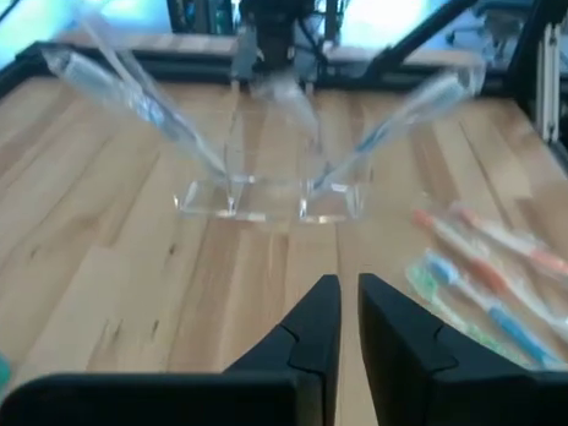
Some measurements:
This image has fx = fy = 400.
In this photo, of pixel (163, 362) and pixel (451, 113), the more distant one is pixel (451, 113).
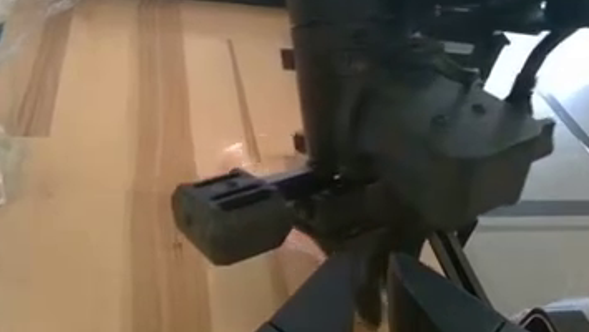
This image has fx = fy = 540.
In this photo, of pixel (73, 39) and pixel (345, 62), the more distant one is pixel (73, 39).
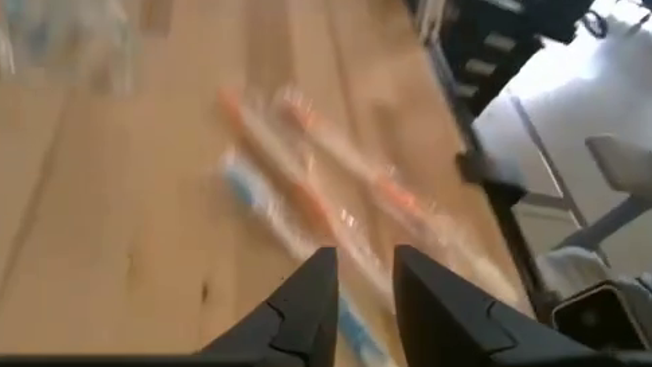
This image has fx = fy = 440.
In this photo, of pixel (237, 117) and pixel (81, 195), the more distant one is pixel (237, 117).
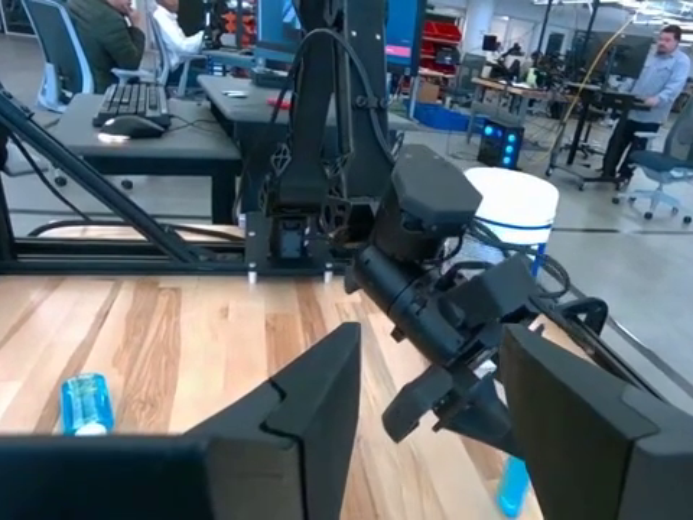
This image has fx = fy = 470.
In this photo, of pixel (290, 387) and pixel (436, 314), the more distant one is pixel (436, 314).
